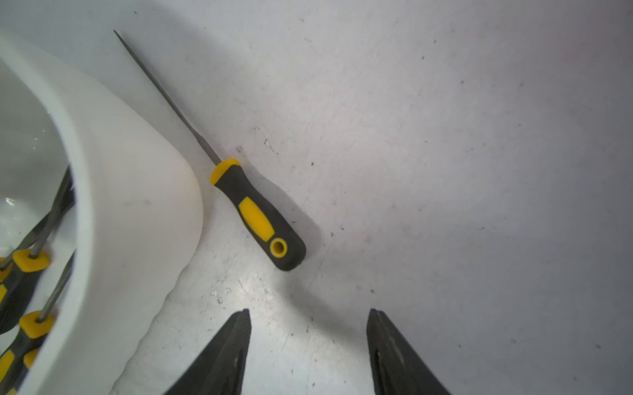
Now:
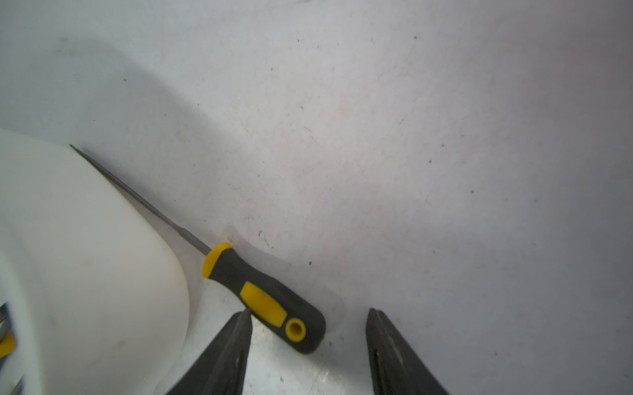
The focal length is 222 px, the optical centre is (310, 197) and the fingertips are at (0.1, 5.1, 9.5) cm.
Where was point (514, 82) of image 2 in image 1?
out of view
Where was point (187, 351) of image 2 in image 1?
[202, 254]
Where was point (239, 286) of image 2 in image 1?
[239, 199]
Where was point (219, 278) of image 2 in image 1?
[223, 187]
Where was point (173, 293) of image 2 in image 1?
[189, 197]
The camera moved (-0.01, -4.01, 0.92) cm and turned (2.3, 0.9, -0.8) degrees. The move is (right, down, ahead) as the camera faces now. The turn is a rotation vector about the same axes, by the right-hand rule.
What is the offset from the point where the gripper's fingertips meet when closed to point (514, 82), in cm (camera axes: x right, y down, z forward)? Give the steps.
In image 1: out of view, so can't triangulate
Depth by eye ≈ 9.2 cm
Right of the camera ≈ 8.5 cm
Down from the camera ≈ -4.5 cm
From the fingertips = (right, down, depth) - fingertips = (8.5, -4.5, 9.2) - (0.1, 5.1, 9.5) = (8.4, -9.6, -0.3) cm
Would the fingertips close on that exact spot? no
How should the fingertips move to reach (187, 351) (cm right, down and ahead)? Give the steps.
In image 1: (202, 254)
Lens distortion: small
Corrected for the turn = (202, 254) rotated by (-2.3, -0.9, 0.8) degrees = (196, 263)
Parallax in y = 263 - 351 = -88 px
Pixels from centre = 263 - 197 = 66 px
Depth = (focal length × move down - pixels from centre × move ahead) / parallax = (222 × (-4.01) - 66 × 0.92) / (-88) = (-890.22 - 60.72) / (-88) = -950.94 / (-88) = 10.8 cm
Right of the camera ≈ -6.0 cm
Down from the camera ≈ 7.0 cm
From the fingertips = (right, down, depth) - fingertips = (-6.0, 7.0, 10.8) - (0.1, 5.1, 9.5) = (-6.1, 1.9, 1.3) cm
Would the fingertips close on that exact spot? no
